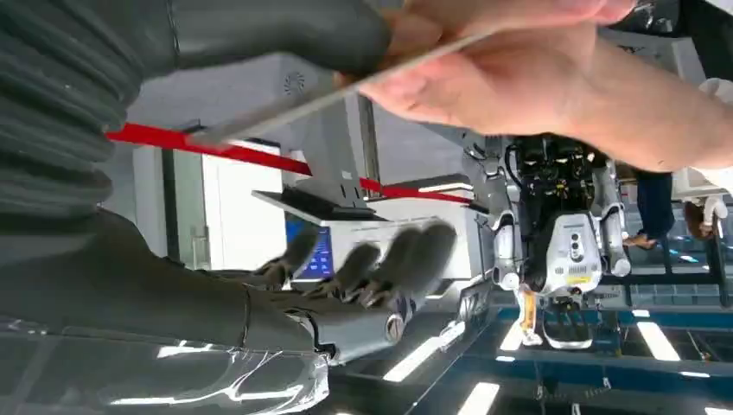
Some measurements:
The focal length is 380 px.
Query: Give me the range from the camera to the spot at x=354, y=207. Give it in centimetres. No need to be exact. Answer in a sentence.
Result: The estimated depth of the spot at x=354, y=207 from the camera is 131 centimetres.
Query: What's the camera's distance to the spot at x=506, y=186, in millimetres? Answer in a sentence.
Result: The spot at x=506, y=186 appears at a camera distance of 1713 millimetres.
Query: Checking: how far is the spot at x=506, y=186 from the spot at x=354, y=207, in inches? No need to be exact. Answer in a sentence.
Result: The real-world distance between the spot at x=506, y=186 and the spot at x=354, y=207 is approximately 31 inches.
